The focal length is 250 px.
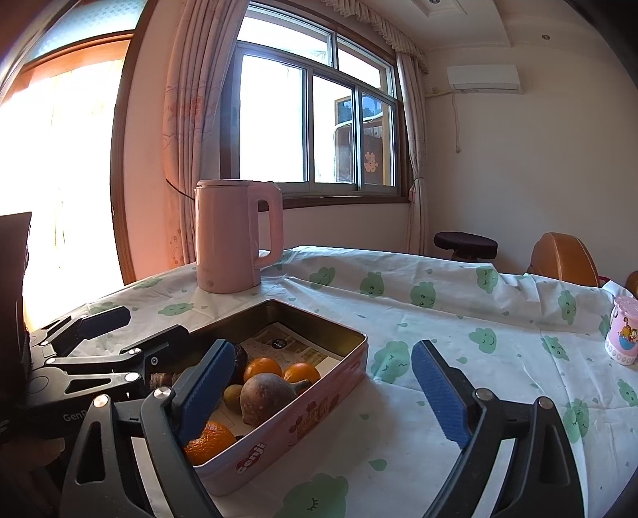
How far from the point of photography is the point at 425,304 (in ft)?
1.260

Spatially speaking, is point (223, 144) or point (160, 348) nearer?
point (160, 348)

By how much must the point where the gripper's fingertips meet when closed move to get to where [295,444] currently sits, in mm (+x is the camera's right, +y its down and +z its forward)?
(-22, 98, 31)

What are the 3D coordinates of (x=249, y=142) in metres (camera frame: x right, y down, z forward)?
(-0.405, -0.741, 1.187)

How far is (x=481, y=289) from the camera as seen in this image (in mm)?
350

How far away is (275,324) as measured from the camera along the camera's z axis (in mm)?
326

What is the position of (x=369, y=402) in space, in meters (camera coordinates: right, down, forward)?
(0.044, 0.120, 0.204)

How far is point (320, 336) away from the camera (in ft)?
0.924

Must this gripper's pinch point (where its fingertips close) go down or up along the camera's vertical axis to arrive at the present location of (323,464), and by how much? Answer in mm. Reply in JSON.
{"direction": "down", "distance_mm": 105}

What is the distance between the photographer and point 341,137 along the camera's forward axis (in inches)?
65.90

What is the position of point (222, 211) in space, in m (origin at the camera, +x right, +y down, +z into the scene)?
(-0.181, -0.115, 0.410)

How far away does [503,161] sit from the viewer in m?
1.674

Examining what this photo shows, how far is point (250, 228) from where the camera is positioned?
443mm

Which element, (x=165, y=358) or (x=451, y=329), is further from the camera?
(x=451, y=329)

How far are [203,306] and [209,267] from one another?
0.282ft

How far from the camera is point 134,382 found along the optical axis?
0.247ft

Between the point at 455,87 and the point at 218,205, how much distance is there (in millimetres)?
2689

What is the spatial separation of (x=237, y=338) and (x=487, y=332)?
352 mm

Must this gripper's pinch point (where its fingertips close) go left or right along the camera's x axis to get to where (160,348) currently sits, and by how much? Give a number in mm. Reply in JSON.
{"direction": "left", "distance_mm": 97}

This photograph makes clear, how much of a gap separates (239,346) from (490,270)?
16.55 inches

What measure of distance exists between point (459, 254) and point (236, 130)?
1.875 m

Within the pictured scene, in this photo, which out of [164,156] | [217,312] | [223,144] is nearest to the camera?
[217,312]

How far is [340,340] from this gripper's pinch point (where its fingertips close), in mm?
139

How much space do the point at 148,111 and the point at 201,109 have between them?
0.265 meters

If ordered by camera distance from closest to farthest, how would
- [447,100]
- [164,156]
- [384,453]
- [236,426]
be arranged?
[384,453] < [236,426] < [164,156] < [447,100]

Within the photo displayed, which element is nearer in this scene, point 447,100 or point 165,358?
point 165,358

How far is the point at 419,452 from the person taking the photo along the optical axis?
0.143 m
